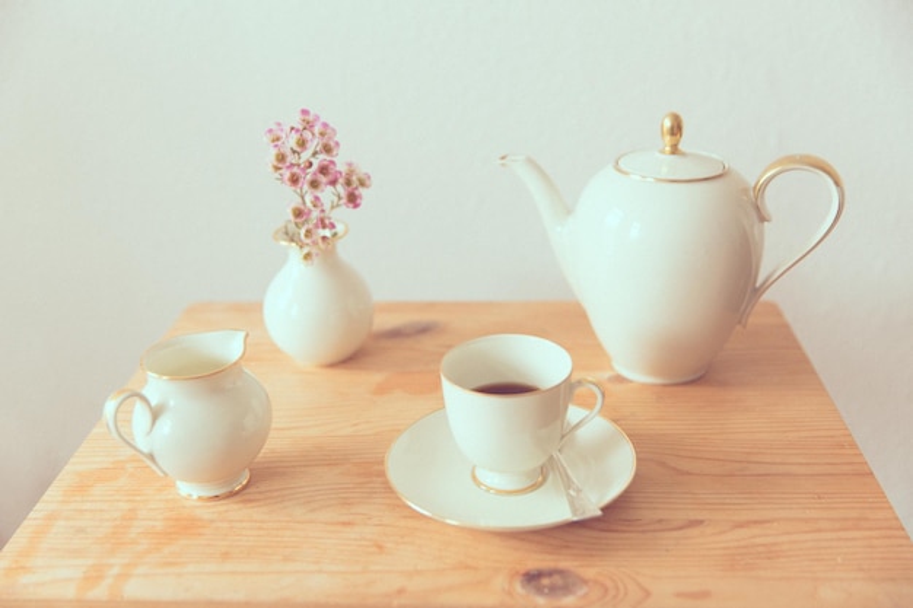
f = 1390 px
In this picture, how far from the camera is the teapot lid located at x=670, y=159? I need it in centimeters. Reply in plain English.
The range from the camera to the teapot lid located at x=670, y=159 is 91.0 centimeters.

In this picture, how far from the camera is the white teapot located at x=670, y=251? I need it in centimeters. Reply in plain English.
The range from the camera to the white teapot located at x=670, y=251 is 88.6 centimeters.

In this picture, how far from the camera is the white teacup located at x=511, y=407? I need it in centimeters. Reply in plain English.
The range from the camera to the white teacup located at x=511, y=407 is 79.6 centimeters.

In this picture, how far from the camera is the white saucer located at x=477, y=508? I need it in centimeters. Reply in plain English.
The range from the camera to the white saucer located at x=477, y=508 is 81.4 centimeters.

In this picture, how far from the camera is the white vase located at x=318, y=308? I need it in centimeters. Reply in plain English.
The range from the camera to the white vase located at x=318, y=308 is 95.9 centimeters.

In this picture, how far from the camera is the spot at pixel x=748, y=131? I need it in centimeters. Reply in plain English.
The range from the camera to the spot at pixel x=748, y=131 is 114.3 centimeters.

